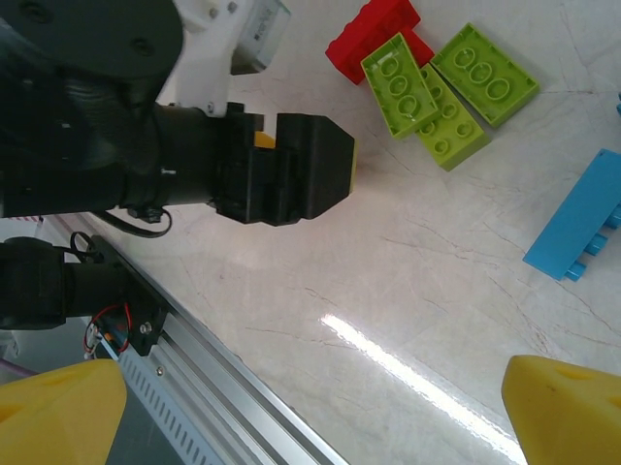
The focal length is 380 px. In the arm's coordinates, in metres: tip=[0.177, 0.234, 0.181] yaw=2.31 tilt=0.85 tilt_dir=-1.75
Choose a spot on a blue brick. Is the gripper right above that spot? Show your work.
Blue brick: pixel (592, 207)
Where the gripper would land: (472, 330)
Offset right in the image ≈ 0.065 m
Offset up in the image ≈ 0.060 m
Image right, in the arm's axes = (cos(yaw), sin(yaw)) = (cos(2.31), sin(2.31)) = (-0.674, 0.739)
Image up, in the arm's axes = (-sin(yaw), cos(yaw)) = (-0.739, -0.674)
Move = offset right * image right + offset up * image up = 0.065 * (-0.674, 0.739) + 0.060 * (-0.739, -0.674) = (-0.088, 0.008) m
New position = tip + move = (0.177, 0.234) + (-0.088, 0.008) = (0.089, 0.242) m
Distance to move = sqrt((-0.088)^2 + 0.008^2) = 0.088 m
Lined up (within 0.02 m)? 0.088 >= 0.02, so no
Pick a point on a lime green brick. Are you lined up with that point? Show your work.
Lime green brick: pixel (406, 102)
Where the gripper would land: (472, 330)
Offset right in the image ≈ -0.022 m
Offset up in the image ≈ 0.145 m
Image right, in the arm's axes = (cos(yaw), sin(yaw)) = (cos(2.31), sin(2.31)) = (-0.674, 0.739)
Image up, in the arm's axes = (-sin(yaw), cos(yaw)) = (-0.739, -0.674)
Move = offset right * image right + offset up * image up = -0.022 * (-0.674, 0.739) + 0.145 * (-0.739, -0.674) = (-0.092, -0.114) m
New position = tip + move = (0.177, 0.234) + (-0.092, -0.114) = (0.085, 0.120) m
Distance to move = sqrt((-0.092)^2 + (-0.114)^2) = 0.146 m
Lined up (within 0.02 m)? 0.146 >= 0.02, so no
